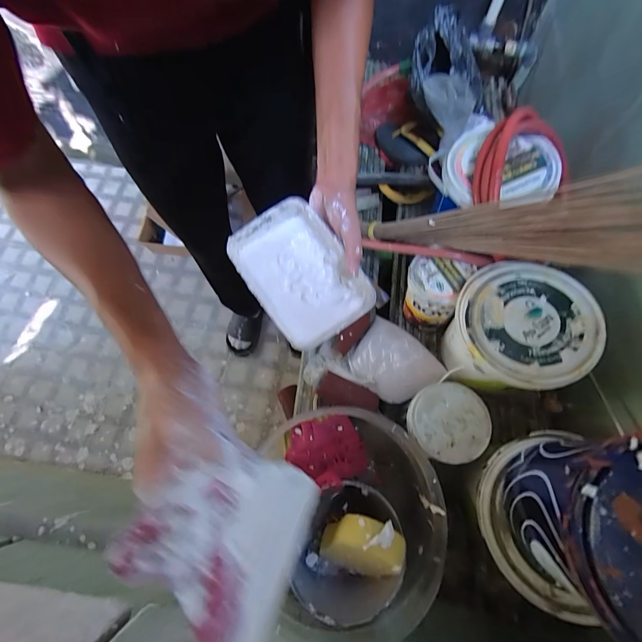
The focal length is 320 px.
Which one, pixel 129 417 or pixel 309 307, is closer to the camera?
pixel 309 307

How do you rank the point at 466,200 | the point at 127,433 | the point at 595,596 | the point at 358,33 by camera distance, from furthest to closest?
1. the point at 127,433
2. the point at 466,200
3. the point at 358,33
4. the point at 595,596

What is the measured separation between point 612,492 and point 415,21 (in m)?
0.990

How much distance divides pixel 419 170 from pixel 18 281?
5.265 ft

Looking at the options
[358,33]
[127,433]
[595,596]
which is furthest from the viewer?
[127,433]

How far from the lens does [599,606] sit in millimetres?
214

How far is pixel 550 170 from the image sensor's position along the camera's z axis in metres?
0.515

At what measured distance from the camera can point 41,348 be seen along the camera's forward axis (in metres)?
1.220

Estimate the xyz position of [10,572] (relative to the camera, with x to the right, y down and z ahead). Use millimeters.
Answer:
(-491, 398, 512)

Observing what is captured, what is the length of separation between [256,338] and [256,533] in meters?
1.008

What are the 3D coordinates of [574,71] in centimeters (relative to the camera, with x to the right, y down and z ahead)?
(48.5, -47.8, 62.0)

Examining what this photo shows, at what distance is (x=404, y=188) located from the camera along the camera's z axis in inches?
31.02

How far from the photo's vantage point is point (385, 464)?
0.542 meters

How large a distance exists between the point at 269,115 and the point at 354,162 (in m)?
0.254

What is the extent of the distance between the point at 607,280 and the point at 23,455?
1.669 meters

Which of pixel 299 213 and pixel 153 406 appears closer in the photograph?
pixel 153 406

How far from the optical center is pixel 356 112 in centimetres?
37.9

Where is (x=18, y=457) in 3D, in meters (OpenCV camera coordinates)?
(-1.038, 0.467, 1.111)

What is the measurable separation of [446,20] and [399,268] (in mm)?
454

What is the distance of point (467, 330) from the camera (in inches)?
17.95

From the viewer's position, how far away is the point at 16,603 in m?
0.329

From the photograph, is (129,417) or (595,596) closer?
(595,596)

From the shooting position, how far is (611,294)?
0.486 m
